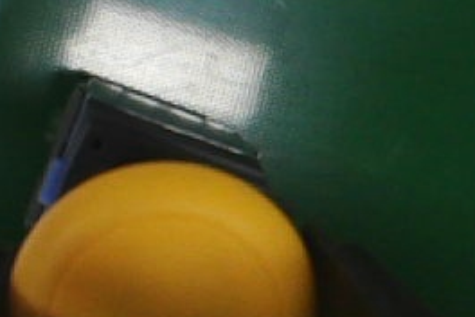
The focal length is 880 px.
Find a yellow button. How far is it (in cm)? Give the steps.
Location: (162, 281)
Edge pixels: (11, 314), (313, 314)
Size in pixels = 313 − 11 = 302 px
Physical size ≈ 4.0 cm
Distance = focal length × physical size ÷ size in pixels = 880 × 4.0 ÷ 302 = 11.7 cm
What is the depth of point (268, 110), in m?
0.195
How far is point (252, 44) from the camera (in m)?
0.193
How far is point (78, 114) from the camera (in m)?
0.152
